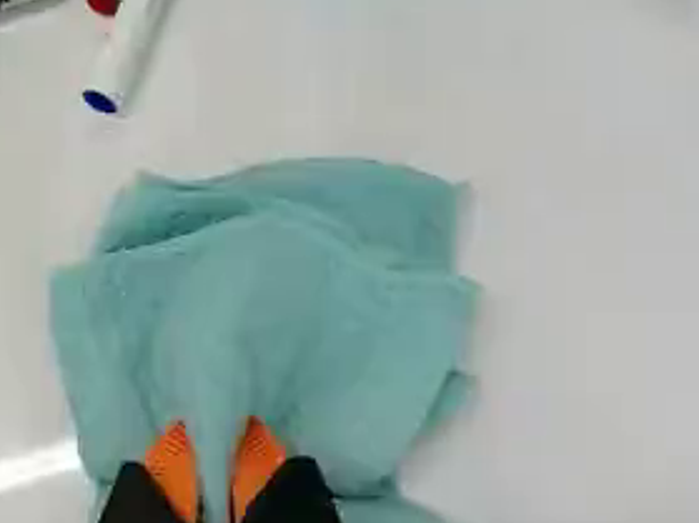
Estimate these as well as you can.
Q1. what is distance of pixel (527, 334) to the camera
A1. about 245 millimetres

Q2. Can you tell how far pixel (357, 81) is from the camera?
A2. about 279 millimetres

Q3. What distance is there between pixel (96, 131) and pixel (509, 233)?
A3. about 179 millimetres

